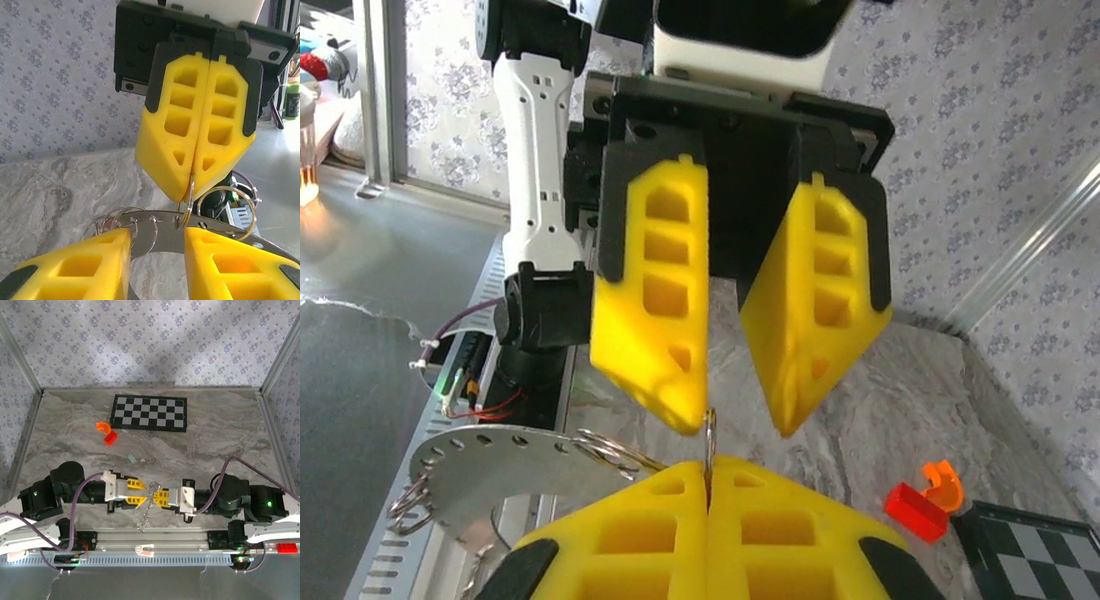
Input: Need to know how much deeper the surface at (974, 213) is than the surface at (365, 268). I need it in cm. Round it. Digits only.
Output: 27
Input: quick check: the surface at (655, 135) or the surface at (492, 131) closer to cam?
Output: surface at (655, 135)
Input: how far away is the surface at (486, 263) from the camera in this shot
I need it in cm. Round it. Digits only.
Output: 63
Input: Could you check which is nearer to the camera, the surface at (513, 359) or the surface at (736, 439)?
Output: surface at (513, 359)
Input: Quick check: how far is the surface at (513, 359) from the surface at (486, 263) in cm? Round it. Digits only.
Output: 22
